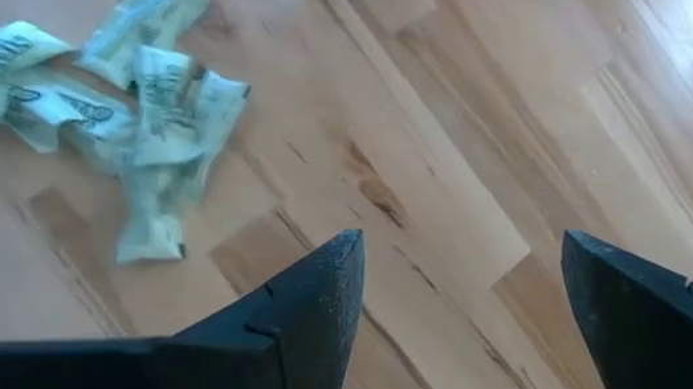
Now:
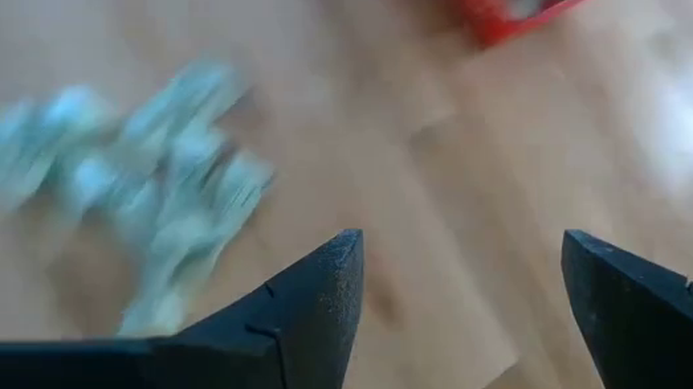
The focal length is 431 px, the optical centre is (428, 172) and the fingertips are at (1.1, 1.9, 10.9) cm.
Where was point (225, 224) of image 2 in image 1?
[209, 140]
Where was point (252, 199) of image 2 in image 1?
[233, 109]
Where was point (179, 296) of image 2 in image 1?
[174, 217]
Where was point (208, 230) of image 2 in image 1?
[191, 149]
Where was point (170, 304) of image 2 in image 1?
[166, 226]
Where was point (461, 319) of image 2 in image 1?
[468, 215]
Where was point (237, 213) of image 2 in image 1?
[220, 127]
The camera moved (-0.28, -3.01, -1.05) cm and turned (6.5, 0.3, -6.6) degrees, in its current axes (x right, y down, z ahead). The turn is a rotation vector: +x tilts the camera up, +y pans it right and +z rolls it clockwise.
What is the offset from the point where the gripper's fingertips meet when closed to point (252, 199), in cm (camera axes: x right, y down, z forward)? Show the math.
Same point in image 1: (233, 109)
Lens distortion: small
With the camera's turn undone = (233, 109) rotated by (-6.5, -0.3, 6.6) degrees = (238, 136)
Parallax in y = 136 - 199 = -63 px
Pixels from centre = 136 - 172 = -36 px
Depth = (focal length * move down - pixels from centre * move ahead) / parallax = (431 * (-3.01) - (-36) * (-1.05)) / (-63) = (-1297.31 - 37.8) / (-63) = -1335.11 / (-63) = 21.2 cm
Right of the camera = (x - centre x) * depth / focal length = (252 - 428) * 21.2 / 431 = -8.7 cm
Down from the camera = (y - centre y) * depth / focal length = (199 - 172) * 21.2 / 431 = 1.3 cm
Offset = (right, down, depth) - fingertips = (-8.7, 1.3, 21.2) - (1.1, 1.9, 10.9) = (-9.8, -0.6, 10.3) cm
Between the fingers? no
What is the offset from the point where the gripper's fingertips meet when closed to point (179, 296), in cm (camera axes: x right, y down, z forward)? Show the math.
Same point in image 1: (174, 217)
Lens distortion: small
With the camera's turn undone = (174, 217) rotated by (-6.5, -0.3, 6.6) degrees = (161, 237)
Parallax in y = 237 - 296 = -59 px
Pixels from centre = 237 - 172 = 65 px
Depth = (focal length * move down - pixels from centre * move ahead) / parallax = (431 * (-3.01) - 65 * (-1.05)) / (-59) = (-1297.31 - (-68.25)) / (-59) = -1229.06 / (-59) = 20.8 cm
Right of the camera ~ -12.2 cm
Down from the camera ~ 6.1 cm
Offset = (right, down, depth) - fingertips = (-12.2, 6.1, 20.8) - (1.1, 1.9, 10.9) = (-13.3, 4.2, 9.9) cm
Between the fingers? no
